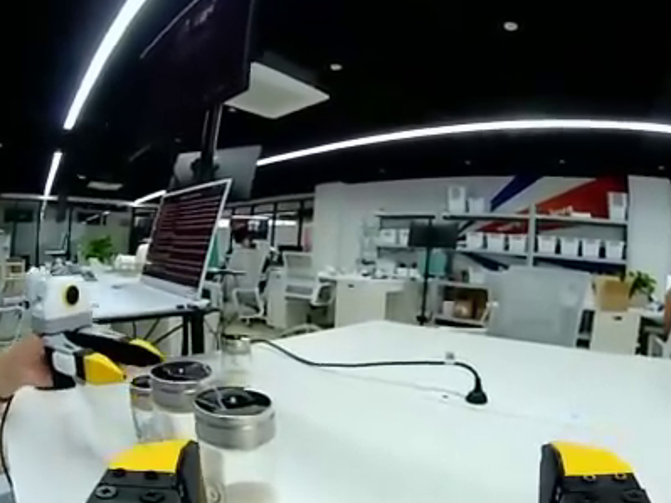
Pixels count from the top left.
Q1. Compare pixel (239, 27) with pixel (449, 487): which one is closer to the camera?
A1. Pixel (449, 487).

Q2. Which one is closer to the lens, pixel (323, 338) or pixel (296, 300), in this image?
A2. Pixel (323, 338).

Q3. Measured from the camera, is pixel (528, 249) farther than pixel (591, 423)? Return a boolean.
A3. True

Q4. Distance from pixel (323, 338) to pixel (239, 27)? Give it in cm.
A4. About 77.9 cm.

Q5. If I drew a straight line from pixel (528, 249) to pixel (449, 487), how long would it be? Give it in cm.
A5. About 501.0 cm.

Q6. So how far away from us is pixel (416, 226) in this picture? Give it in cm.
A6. About 416.1 cm.

